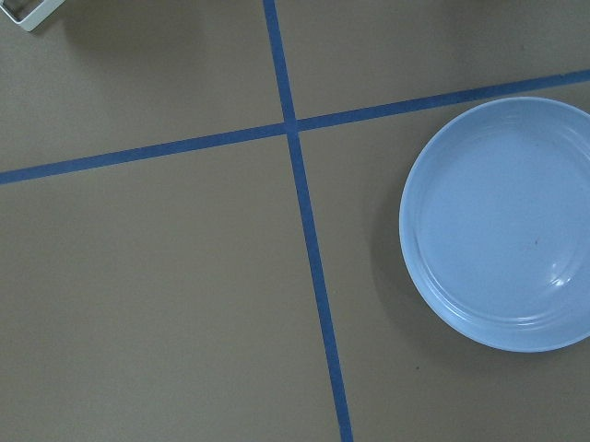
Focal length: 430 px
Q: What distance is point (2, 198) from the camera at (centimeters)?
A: 36.2 cm.
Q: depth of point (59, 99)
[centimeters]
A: 36.2 cm.
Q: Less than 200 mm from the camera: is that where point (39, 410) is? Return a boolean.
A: False
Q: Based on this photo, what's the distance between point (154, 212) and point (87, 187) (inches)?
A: 2.4 in.
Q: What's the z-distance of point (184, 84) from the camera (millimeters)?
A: 361 mm.
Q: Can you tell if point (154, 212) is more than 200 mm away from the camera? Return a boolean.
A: True
